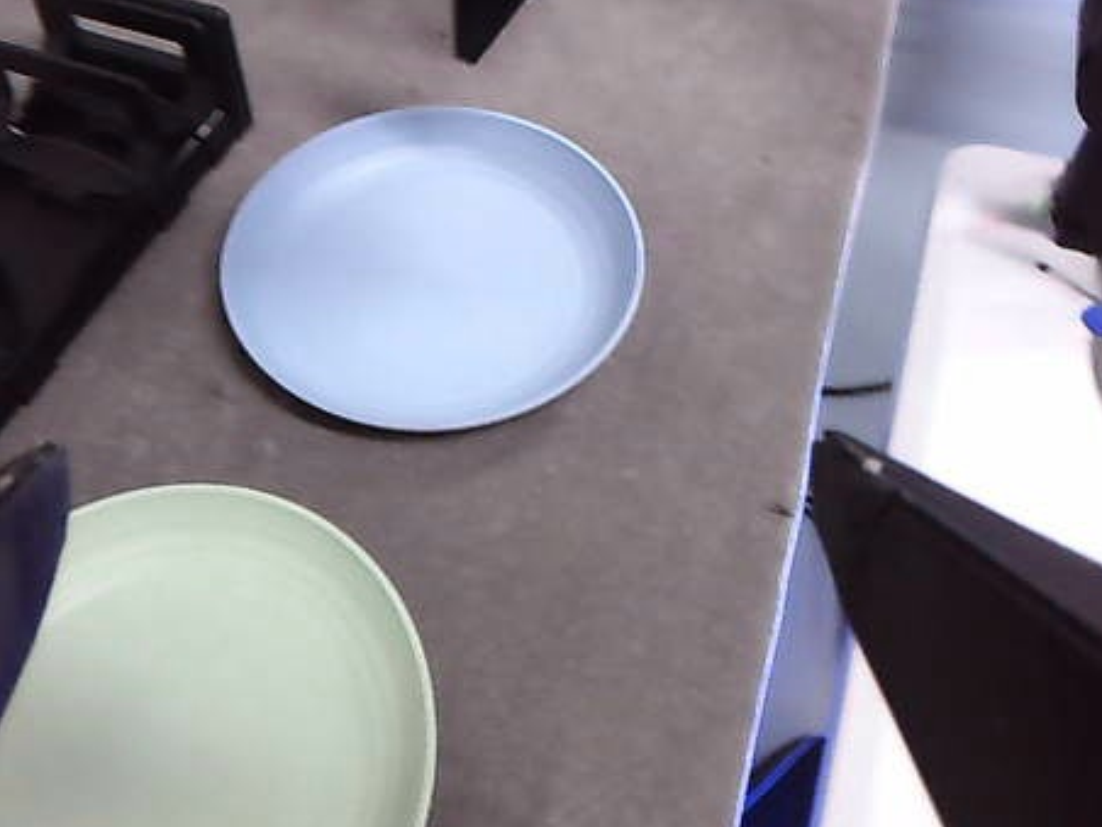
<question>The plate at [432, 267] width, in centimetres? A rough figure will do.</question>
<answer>About 20 centimetres.</answer>
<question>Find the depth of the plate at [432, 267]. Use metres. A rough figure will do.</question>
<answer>About 0.55 metres.</answer>
